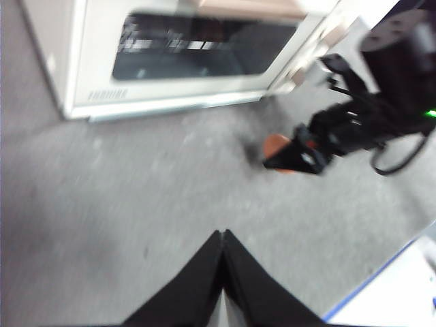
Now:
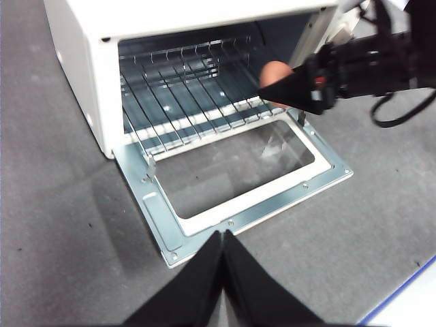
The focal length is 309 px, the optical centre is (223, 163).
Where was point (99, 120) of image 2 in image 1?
[66, 64]
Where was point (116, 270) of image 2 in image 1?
[59, 248]
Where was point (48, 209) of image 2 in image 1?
out of view
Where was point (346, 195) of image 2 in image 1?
[312, 196]
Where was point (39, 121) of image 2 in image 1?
out of view
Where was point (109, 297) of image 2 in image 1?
[48, 279]
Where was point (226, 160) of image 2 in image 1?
[199, 141]
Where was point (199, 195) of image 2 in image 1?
[167, 174]
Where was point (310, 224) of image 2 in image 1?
[277, 220]
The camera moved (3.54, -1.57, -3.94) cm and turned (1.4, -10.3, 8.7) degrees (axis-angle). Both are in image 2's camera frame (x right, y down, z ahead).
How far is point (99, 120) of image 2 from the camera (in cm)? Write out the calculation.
Match in image 1: (66, 64)
Lens distortion: small
Without the rotation = (66, 64) rotated by (-1.4, 10.3, -8.7) degrees = (120, 98)
Parallax in y = 98 - 120 = -22 px
Pixels from centre = 98 - 163 = -65 px
Depth = (focal length × move down - pixels from centre × move ahead) / parallax = (309 × (-1.57) - (-65) × (-3.94)) / (-22) = (-485.13 - 256.1) / (-22) = -741.23 / (-22) = 33.7 cm
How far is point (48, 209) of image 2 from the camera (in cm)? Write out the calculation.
Match in image 1: out of view, so can't triangulate
Depth by eye ≈ 36.2 cm
